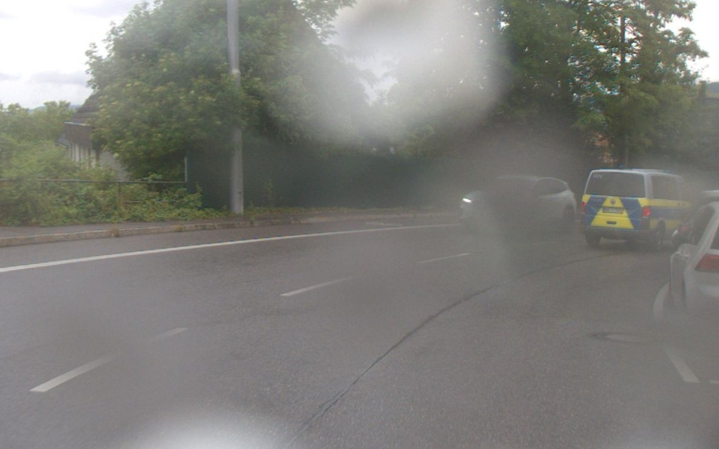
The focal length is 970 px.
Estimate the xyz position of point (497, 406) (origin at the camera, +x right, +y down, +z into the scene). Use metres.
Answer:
(0.97, 1.22, 6.96)

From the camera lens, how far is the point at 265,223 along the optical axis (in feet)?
81.8

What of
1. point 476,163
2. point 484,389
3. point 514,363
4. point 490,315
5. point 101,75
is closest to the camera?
point 484,389

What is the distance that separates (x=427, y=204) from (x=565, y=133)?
9.17m

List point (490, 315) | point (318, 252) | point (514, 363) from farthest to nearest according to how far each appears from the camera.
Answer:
point (318, 252), point (490, 315), point (514, 363)

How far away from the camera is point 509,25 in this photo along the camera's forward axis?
3787 cm

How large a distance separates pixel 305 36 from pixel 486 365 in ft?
70.4

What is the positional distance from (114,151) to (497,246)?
414 inches

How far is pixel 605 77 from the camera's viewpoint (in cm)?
4080

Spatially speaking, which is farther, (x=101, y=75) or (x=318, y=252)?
(x=101, y=75)

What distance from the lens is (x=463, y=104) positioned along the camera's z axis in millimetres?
40456

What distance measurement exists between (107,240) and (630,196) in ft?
42.5

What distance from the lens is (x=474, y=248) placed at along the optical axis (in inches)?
853

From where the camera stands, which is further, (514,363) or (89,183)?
(89,183)

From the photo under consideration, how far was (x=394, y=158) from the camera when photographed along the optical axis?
34054mm

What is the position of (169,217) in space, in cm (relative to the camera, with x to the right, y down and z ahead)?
(-455, -15, 2298)

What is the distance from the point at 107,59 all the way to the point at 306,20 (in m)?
6.44

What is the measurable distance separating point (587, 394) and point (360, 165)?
25.0 m

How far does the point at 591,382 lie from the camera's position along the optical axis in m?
8.19

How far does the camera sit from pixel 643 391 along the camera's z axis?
7.61m

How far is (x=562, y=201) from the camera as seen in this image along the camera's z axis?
29042 millimetres

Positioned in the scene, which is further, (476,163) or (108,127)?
(476,163)

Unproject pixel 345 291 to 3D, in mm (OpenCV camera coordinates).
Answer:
(-193, 856, 13090)
